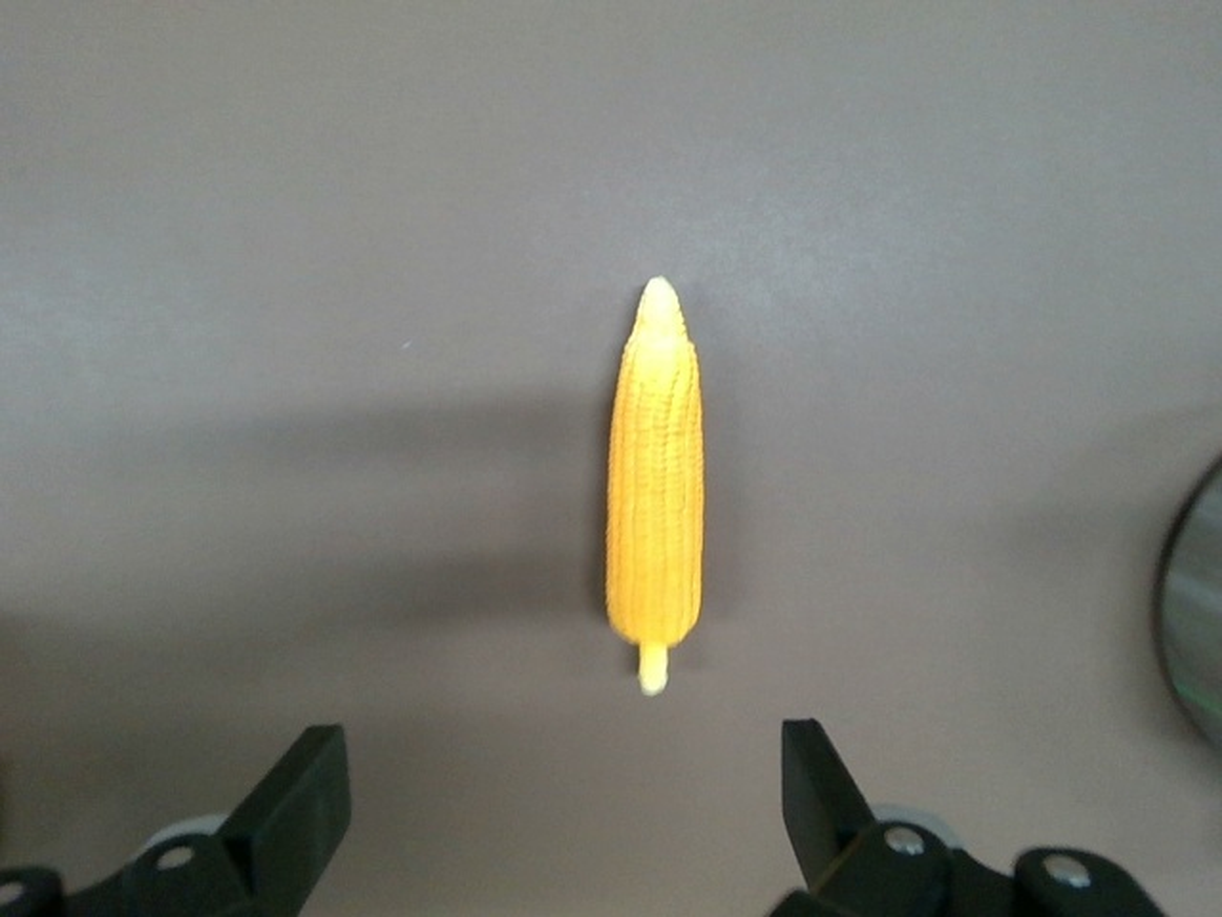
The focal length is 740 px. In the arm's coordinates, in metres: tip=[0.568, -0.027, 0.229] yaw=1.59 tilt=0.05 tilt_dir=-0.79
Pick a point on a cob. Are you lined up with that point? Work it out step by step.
Cob: pixel (655, 476)
Where the gripper would land: (605, 519)
Error right in the image ~ 0.024 m
Error up in the image ~ 0.024 m
Image right, in the arm's axes = (cos(yaw), sin(yaw)) = (cos(1.59), sin(1.59)) = (-0.019, 1.000)
Image up, in the arm's axes = (-sin(yaw), cos(yaw)) = (-1.000, -0.019)
Move = error right * image right + error up * image up = 0.024 * (-0.019, 1.000) + 0.024 * (-1.000, -0.019) = (-0.024, 0.024) m
Target = tip + move = (0.568, -0.027) + (-0.024, 0.024) = (0.544, -0.003) m
Length of the move = sqrt((-0.024)**2 + 0.024**2) = 0.034 m
Lined up (within 0.02 m)? 0.034 >= 0.02, so no
